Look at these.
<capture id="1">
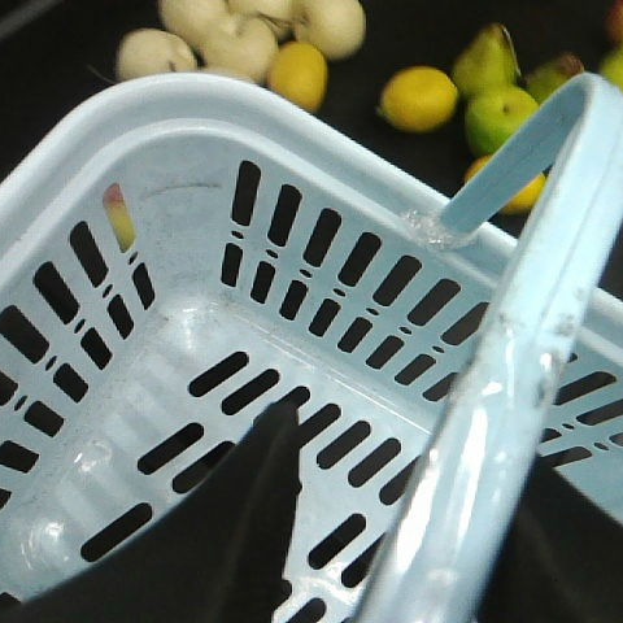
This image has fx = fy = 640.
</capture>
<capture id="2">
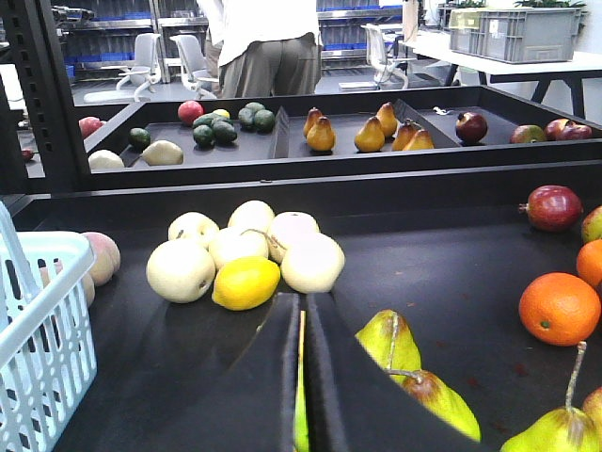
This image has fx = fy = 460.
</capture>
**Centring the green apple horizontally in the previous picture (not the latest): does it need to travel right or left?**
left

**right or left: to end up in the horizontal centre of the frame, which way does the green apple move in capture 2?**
right

